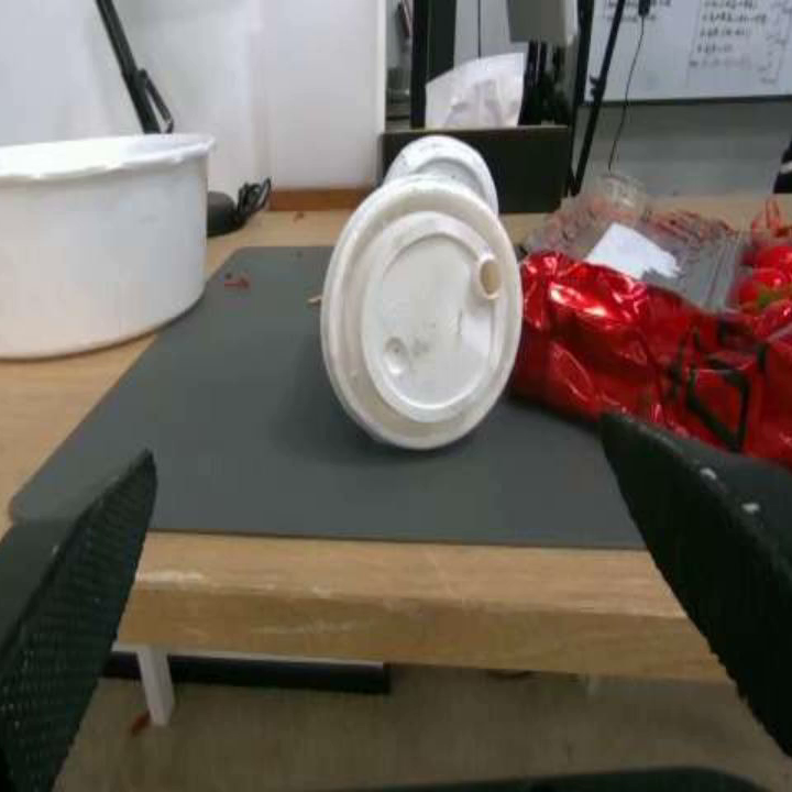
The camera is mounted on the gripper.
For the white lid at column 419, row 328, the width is 8.6 cm.
